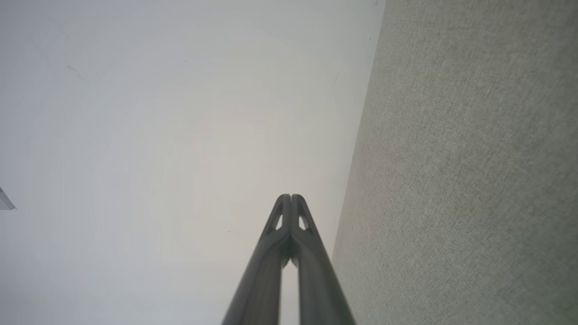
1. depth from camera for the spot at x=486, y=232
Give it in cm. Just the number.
14.1
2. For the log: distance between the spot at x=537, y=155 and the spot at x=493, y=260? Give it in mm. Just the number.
71
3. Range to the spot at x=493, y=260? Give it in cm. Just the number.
13.5
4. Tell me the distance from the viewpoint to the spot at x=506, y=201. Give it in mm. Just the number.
127
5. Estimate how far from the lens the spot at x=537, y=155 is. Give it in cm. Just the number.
11.0
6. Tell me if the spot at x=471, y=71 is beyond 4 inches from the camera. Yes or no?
Yes.
